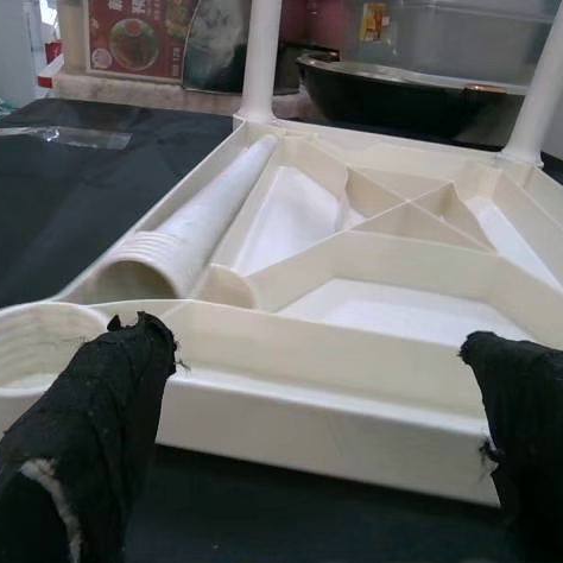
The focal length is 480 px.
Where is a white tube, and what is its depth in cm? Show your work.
Position in the image: (265, 58)
Edges: (246, 59), (276, 61)
Size in pixels = √((276 - 246)² + (61 - 59)²) = 30 px
Actual size ≈ 3.2 cm
Depth = focal length · actual size / size in pixels = 480 · 3.2 / 30 = 51.2 cm
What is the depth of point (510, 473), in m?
0.084
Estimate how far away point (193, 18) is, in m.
0.887
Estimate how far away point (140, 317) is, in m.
0.100
